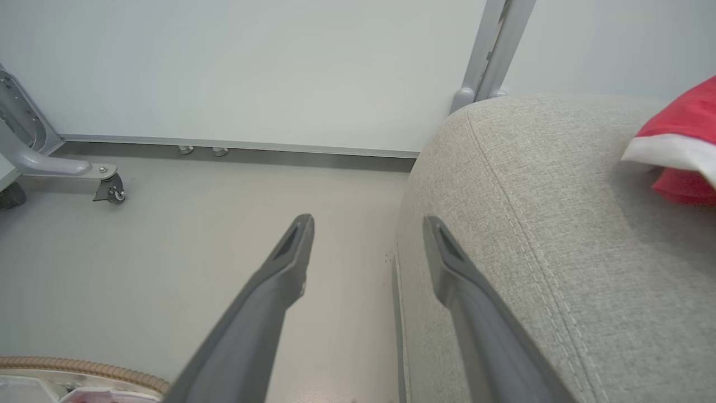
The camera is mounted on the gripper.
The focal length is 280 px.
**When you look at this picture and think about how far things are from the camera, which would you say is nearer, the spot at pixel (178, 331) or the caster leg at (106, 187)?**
The spot at pixel (178, 331).

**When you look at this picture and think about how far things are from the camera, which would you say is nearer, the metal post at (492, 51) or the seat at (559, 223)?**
The seat.

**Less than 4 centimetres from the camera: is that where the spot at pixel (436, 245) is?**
No.

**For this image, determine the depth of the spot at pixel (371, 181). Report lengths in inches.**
26.9 inches.

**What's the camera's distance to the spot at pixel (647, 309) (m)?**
0.123 metres.

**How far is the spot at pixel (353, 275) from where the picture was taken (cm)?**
50.6 centimetres.

